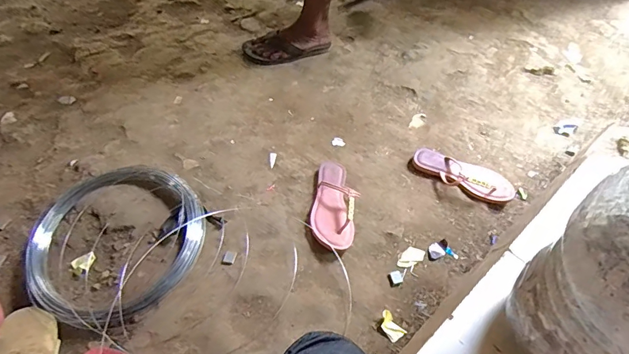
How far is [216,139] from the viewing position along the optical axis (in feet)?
3.240

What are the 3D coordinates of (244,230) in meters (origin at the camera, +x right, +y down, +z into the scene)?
(-0.142, 0.109, 0.838)

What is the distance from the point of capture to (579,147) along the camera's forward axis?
40.56 inches

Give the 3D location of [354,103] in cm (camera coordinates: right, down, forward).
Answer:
(10.6, -19.4, 109.2)

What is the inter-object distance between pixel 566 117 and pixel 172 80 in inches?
41.27

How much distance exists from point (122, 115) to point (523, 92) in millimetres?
1053

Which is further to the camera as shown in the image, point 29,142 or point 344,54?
point 344,54

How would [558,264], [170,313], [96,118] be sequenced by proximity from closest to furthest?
[558,264] < [170,313] < [96,118]

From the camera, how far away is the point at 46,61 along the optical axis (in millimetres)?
1168

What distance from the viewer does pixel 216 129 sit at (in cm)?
100.3

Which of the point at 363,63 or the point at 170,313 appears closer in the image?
the point at 170,313

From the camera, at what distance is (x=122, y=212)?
86.4 cm

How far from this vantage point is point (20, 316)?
2.387 ft

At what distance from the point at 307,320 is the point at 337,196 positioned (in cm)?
27.0

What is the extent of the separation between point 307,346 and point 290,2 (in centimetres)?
111.8

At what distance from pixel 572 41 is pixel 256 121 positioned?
3.324 feet

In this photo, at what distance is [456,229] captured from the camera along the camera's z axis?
87.6cm

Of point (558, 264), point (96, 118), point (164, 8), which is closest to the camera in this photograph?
point (558, 264)

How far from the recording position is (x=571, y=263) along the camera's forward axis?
0.467m

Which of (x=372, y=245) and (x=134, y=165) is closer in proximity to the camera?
(x=372, y=245)

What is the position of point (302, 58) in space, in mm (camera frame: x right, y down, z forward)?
(-33, -334, 1167)

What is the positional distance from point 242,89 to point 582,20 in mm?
1127

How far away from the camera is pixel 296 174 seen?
93.9 centimetres
